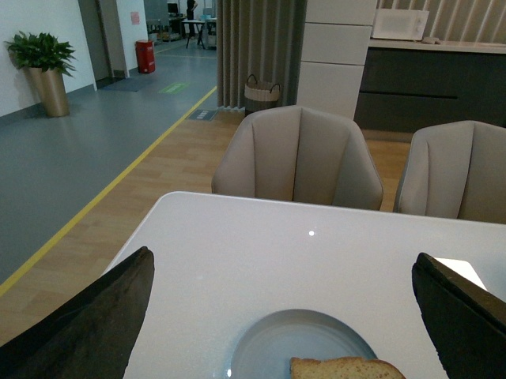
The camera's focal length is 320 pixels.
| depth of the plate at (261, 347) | 449 mm. |
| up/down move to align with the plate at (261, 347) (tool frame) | 348 mm down. |
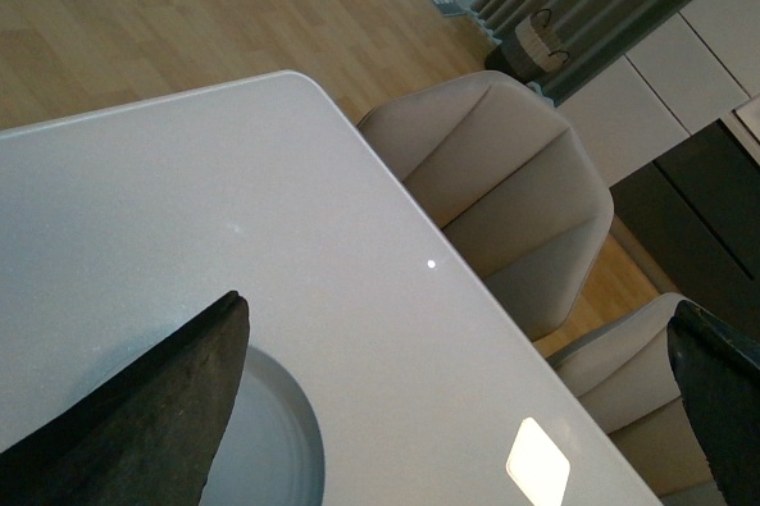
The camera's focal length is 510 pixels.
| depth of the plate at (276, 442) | 431 mm. |
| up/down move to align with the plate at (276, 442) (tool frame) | 322 mm down. |
